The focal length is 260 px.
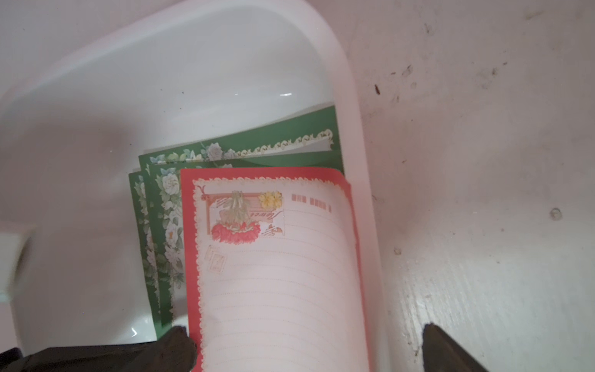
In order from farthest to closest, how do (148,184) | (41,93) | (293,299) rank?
1. (148,184)
2. (41,93)
3. (293,299)

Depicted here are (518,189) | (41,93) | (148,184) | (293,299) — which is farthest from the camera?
(148,184)

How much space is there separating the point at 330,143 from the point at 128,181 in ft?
0.62

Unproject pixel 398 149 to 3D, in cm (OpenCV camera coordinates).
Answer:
(6.0, -2.0, 15.3)

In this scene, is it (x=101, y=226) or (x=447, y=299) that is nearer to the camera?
(x=447, y=299)

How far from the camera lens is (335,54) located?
0.321 ft

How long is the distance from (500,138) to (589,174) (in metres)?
0.04

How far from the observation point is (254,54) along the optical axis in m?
0.14

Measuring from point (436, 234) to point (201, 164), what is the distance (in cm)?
16.9

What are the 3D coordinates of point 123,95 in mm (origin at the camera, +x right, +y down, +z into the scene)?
(-117, -57, 181)

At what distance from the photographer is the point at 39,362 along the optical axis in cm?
13.6

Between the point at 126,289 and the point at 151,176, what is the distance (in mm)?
107

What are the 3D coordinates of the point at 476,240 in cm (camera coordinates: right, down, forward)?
(10.2, 2.9, 14.2)

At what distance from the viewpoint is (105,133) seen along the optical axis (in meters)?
0.23

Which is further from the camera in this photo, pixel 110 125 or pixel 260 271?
pixel 110 125

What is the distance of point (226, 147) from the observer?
19.1 cm

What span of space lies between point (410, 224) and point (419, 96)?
0.07m

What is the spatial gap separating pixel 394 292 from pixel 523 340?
7.0 cm

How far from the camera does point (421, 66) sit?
0.480 ft

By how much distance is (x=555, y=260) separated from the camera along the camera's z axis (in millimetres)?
129

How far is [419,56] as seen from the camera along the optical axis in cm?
14.6

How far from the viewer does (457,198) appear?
144 mm

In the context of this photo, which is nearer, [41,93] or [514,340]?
[514,340]
